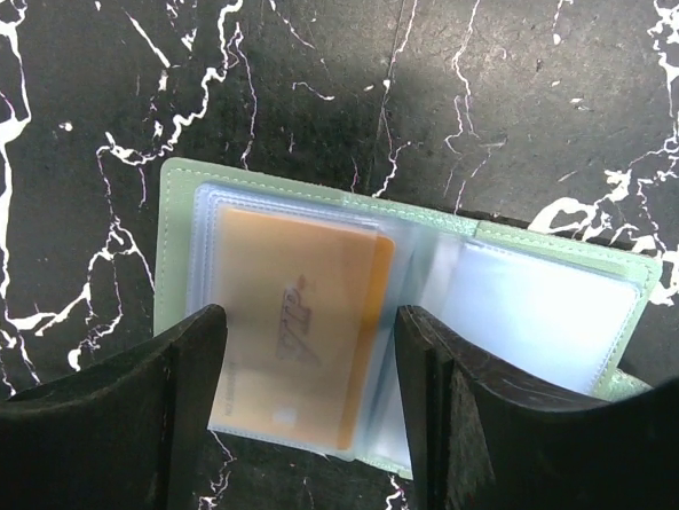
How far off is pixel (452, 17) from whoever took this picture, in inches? Approx. 5.0 in
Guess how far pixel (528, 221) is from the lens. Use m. Approx. 0.143 m
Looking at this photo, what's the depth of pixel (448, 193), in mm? Approx. 142 mm
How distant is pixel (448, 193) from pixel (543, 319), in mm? Approx. 52 mm
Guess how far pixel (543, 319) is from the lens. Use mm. Approx. 147 mm
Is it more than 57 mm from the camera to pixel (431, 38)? Yes
